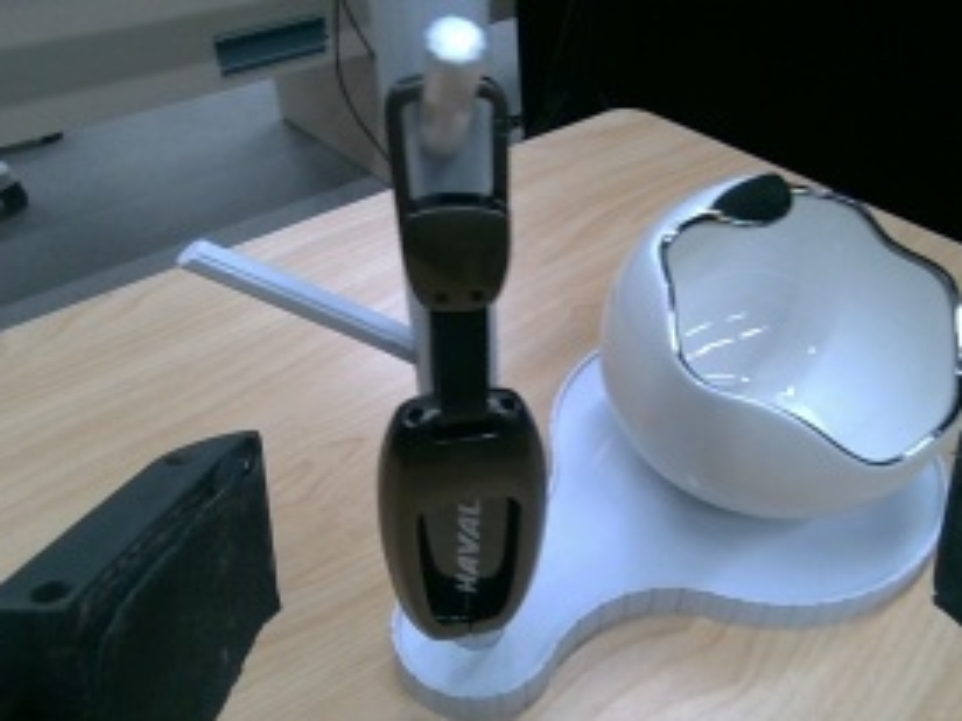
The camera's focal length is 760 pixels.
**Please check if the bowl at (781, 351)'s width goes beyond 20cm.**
no

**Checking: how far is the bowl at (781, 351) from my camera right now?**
about 0.332m

